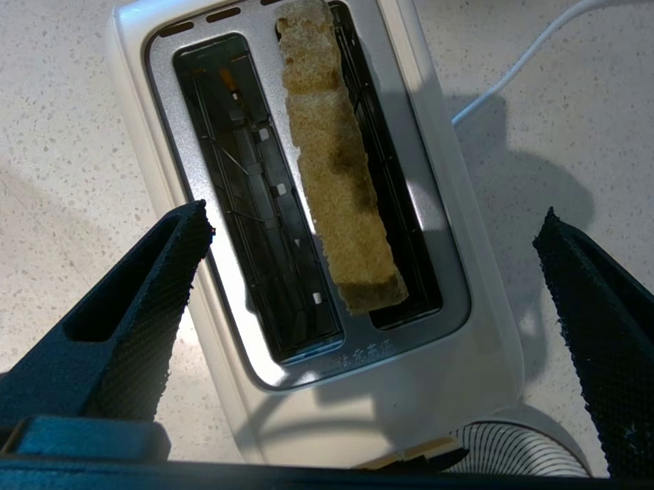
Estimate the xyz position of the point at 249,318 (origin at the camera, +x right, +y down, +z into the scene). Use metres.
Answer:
(-0.030, 0.028, 0.170)

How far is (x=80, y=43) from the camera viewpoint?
12.21 inches

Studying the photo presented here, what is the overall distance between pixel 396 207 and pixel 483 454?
243 millimetres

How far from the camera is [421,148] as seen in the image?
0.17 meters

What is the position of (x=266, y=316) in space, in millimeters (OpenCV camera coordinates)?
(-24, 28, 172)

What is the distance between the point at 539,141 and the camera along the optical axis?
0.34m

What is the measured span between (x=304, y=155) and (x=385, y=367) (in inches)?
3.36

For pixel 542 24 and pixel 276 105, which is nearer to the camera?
pixel 276 105

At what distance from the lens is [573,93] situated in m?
0.34

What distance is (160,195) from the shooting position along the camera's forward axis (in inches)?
6.61

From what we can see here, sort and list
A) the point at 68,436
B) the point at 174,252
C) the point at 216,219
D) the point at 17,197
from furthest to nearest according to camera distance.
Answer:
the point at 17,197
the point at 216,219
the point at 174,252
the point at 68,436

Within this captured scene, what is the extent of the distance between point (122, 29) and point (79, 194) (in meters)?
0.18

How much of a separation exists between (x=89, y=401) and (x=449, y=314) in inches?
5.34

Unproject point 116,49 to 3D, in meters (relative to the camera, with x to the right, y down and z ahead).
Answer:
(-0.080, -0.074, 0.166)

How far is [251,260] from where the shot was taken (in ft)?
0.57

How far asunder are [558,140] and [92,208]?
353 mm

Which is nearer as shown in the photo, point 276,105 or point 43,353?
point 43,353

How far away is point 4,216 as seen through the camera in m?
0.31

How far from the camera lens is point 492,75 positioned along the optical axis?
343 mm

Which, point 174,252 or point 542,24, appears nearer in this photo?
point 174,252

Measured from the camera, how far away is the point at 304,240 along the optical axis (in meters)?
0.17

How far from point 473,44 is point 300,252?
0.875 ft

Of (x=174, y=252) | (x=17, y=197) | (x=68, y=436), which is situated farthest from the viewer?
(x=17, y=197)
